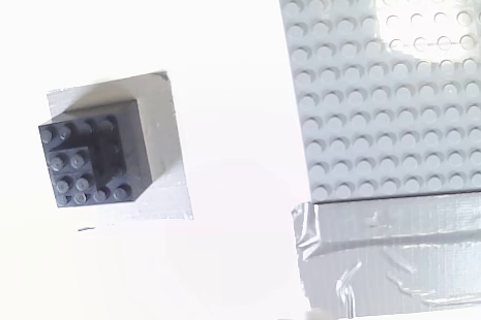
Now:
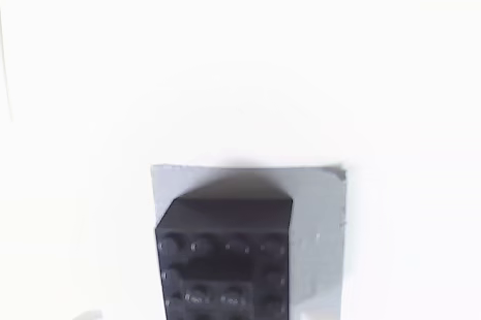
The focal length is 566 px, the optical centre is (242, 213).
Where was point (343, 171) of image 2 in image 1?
[165, 73]
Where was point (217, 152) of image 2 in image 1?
[85, 75]
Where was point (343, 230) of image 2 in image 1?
[174, 117]
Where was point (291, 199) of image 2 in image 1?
[135, 99]
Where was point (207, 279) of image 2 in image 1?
[64, 149]
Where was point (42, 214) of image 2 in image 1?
out of view
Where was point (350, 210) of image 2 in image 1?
[176, 101]
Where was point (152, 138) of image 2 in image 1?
[46, 73]
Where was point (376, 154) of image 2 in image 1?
[185, 57]
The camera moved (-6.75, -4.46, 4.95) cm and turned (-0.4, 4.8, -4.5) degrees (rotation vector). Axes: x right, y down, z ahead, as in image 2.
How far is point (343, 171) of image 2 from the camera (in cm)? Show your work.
Match in image 1: (165, 73)
Lens distortion: too large to triangulate
Depth ≈ 14.8 cm
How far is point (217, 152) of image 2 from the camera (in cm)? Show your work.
Match in image 1: (85, 75)
Lens distortion: too large to triangulate
Depth ≈ 15.2 cm
